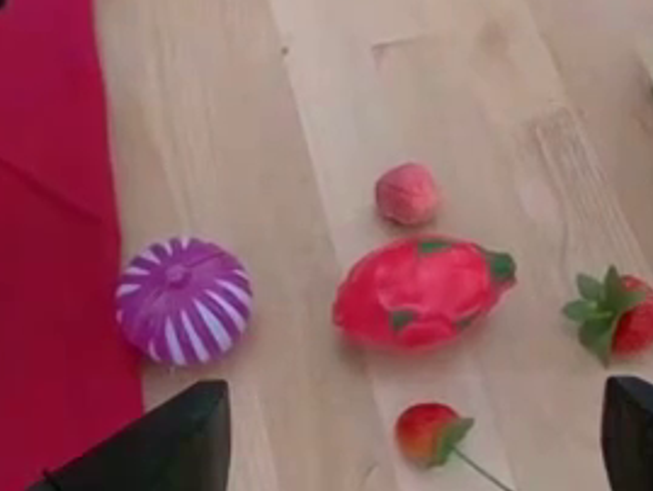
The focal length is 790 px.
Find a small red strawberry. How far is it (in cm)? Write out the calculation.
Position in the image: (617, 312)
Edge pixels: (594, 277), (641, 351)
Size in pixels = sqrt((641 - 594)**2 + (351 - 277)**2) = 88 px
Physical size ~ 3.7 cm
Distance from the camera = focal length * physical size / size in pixels = 790 * 3.7 / 88 = 33.2 cm
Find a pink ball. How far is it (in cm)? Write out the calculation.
Position in the image: (409, 195)
Edge pixels: (377, 194), (438, 194)
Size in pixels = 438 - 377 = 61 px
Physical size ~ 2.8 cm
Distance from the camera = focal length * physical size / size in pixels = 790 * 2.8 / 61 = 36.3 cm
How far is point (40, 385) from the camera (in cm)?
32.9
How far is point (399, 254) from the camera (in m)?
0.322
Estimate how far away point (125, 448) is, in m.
0.081
